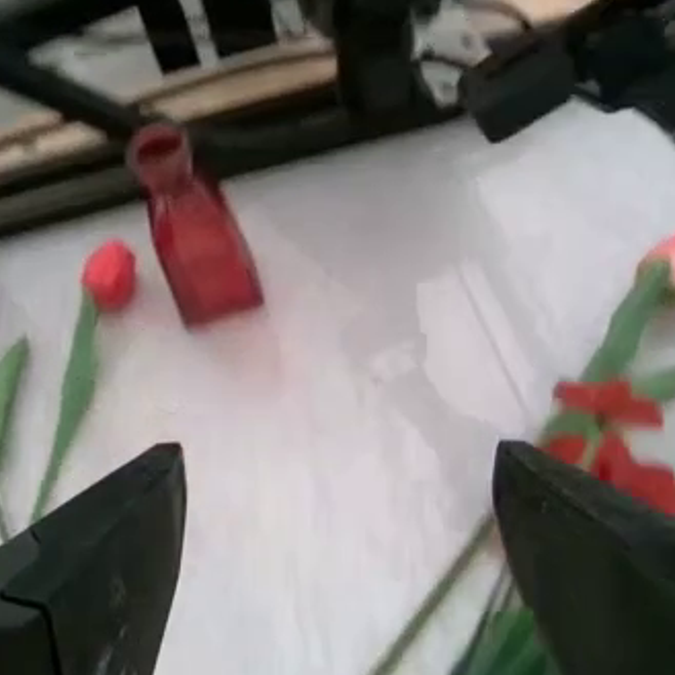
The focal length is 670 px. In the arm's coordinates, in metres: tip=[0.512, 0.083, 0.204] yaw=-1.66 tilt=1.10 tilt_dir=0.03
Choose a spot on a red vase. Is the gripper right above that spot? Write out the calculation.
Red vase: pixel (195, 247)
Going straight down, the gripper lands: below the picture
Offset right in the picture ≈ -0.090 m
Offset up in the picture ≈ 0.239 m
Picture right, in the arm's axes = (cos(yaw), sin(yaw)) = (cos(-1.66), sin(-1.66)) = (-0.089, -0.996)
Picture up, in the arm's axes = (-sin(yaw), cos(yaw)) = (0.996, -0.089)
Move = offset right * picture right + offset up * picture up = -0.090 * (-0.089, -0.996) + 0.239 * (0.996, -0.089) = (0.246, 0.068) m
Goal = tip + move = (0.512, 0.083) + (0.246, 0.068) = (0.758, 0.151) m
Distance to move = sqrt(0.246^2 + 0.068^2) = 0.255 m
Lined up (within 0.02 m)? 0.255 >= 0.02, so no
